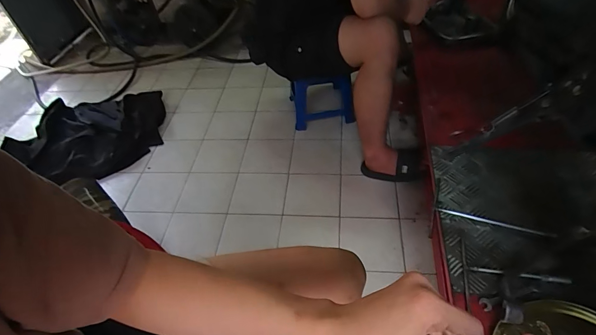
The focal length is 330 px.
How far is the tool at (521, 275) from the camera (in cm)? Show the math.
Edge pixels: (467, 267), (572, 282)
Real size parallel to the image plane ≈ 19.9 cm
Size in pixels = √((572 - 467)² + (282 - 267)²) = 106 px
Distance from the camera = focal length × real size / size in pixels = 330 × 19.9 / 106 = 62.0 cm
